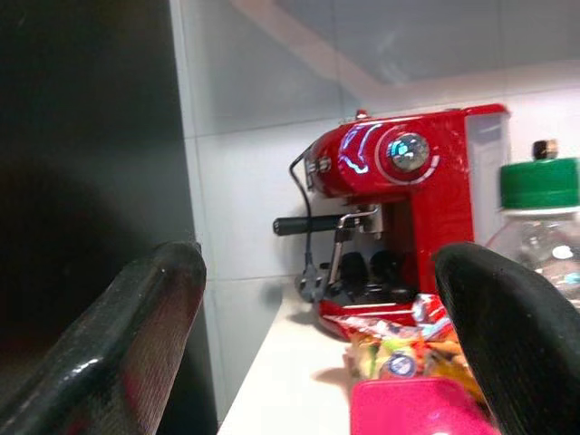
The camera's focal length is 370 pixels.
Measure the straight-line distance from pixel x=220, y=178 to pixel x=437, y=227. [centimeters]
41.6 cm
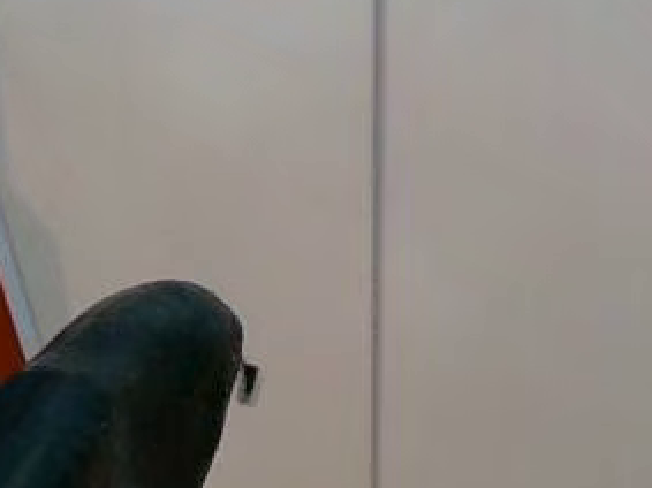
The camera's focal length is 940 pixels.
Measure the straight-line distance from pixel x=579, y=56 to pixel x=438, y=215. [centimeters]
14.4 cm
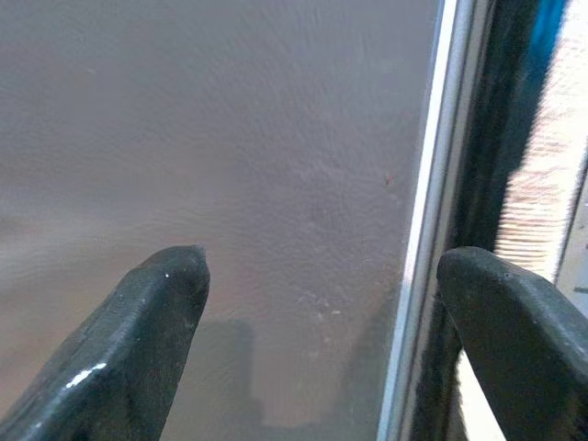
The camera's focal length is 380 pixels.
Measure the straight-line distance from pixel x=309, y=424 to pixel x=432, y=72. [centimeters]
14.3 cm
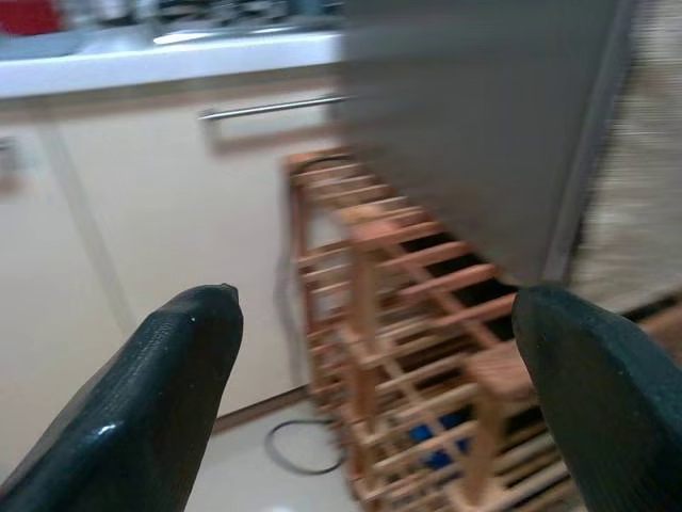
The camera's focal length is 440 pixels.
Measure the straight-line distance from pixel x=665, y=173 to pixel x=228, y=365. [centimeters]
33.1 cm
